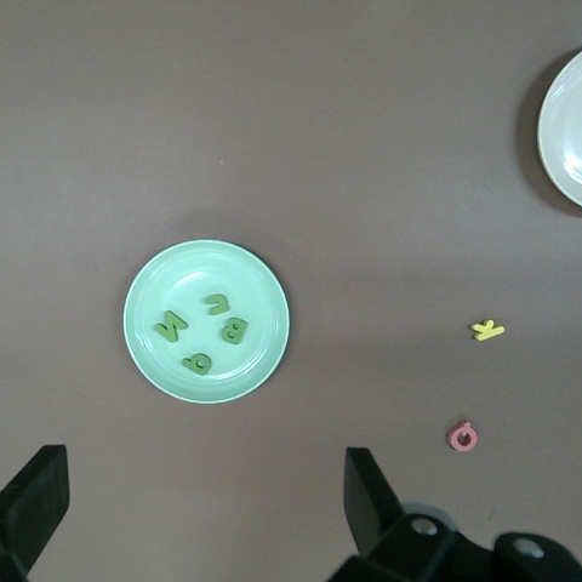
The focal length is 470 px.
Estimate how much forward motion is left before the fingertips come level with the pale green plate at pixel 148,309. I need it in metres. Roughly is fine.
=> 0.42 m
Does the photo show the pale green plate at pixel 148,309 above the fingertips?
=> yes
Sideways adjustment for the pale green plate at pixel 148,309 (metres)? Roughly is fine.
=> left: 0.10 m
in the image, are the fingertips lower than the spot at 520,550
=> no
